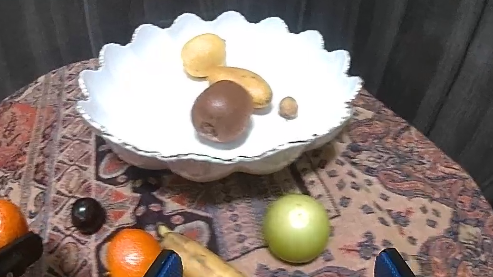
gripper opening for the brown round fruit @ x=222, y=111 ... 0.05 metres
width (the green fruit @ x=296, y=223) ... 0.05 metres
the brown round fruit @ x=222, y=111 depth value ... 0.24 metres
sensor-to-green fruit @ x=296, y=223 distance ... 0.19 metres
